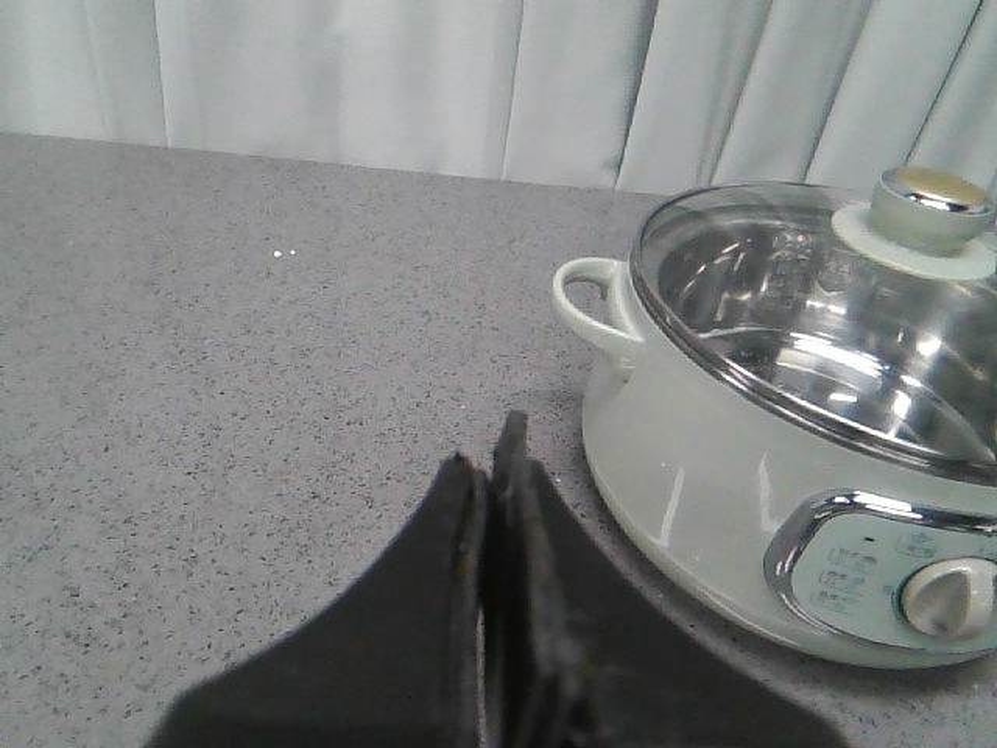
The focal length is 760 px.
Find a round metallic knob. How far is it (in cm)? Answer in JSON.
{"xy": [929, 211], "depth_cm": 32.1}
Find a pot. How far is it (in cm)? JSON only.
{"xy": [790, 405], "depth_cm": 28.4}
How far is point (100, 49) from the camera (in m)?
0.674
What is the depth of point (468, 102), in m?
0.717
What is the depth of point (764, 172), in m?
0.771
